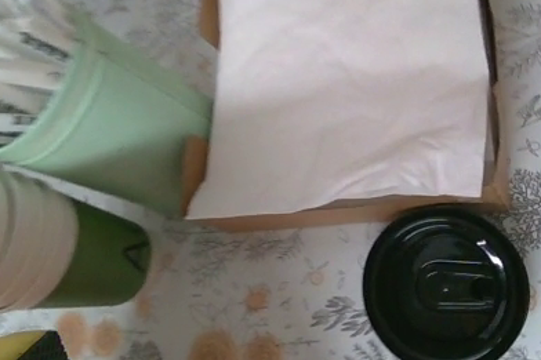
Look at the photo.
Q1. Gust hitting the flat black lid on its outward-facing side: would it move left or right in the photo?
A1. Left

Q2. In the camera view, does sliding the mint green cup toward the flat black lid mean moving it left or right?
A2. Right

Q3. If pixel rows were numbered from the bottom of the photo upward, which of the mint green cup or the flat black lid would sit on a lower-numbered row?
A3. The flat black lid

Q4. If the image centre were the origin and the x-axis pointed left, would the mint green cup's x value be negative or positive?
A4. Positive

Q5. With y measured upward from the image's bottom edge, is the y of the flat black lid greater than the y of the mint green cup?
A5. No

